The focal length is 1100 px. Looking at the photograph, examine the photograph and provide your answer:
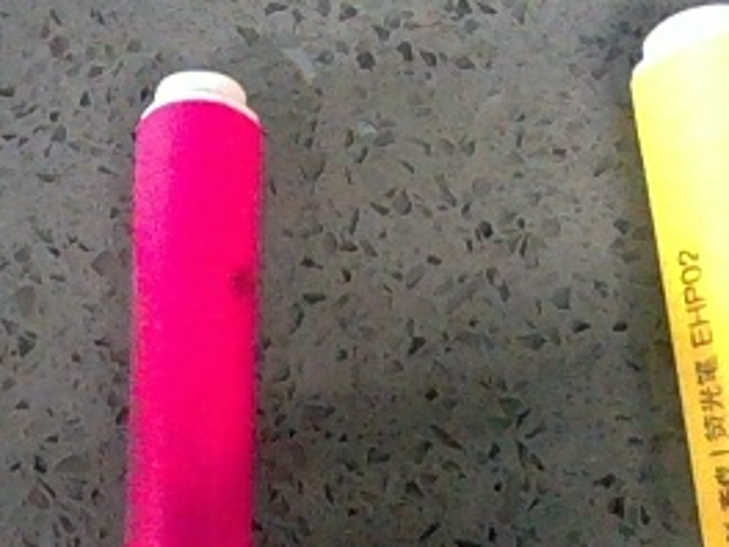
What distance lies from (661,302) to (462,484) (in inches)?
1.29

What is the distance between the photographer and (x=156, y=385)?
0.416 feet

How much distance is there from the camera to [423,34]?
0.490ft

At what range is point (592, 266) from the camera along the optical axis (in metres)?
0.142

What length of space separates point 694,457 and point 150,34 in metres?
0.087

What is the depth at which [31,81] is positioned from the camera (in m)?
0.148

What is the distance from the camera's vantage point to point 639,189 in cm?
14.4

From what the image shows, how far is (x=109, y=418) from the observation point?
5.37 inches

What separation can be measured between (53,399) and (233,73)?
0.048 m

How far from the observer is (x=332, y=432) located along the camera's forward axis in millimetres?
136

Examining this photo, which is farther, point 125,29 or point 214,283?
point 125,29

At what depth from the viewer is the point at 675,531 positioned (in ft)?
0.437

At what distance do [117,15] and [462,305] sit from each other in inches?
2.37

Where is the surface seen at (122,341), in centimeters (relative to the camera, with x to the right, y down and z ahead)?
(-3.1, 0.9, 13.9)

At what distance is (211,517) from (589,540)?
0.045m

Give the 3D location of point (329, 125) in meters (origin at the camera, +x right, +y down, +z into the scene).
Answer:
(-0.005, -0.019, 0.146)

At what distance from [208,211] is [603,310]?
0.050m

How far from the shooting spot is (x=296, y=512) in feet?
0.437

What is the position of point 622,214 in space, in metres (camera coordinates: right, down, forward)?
(0.031, -0.007, 0.143)
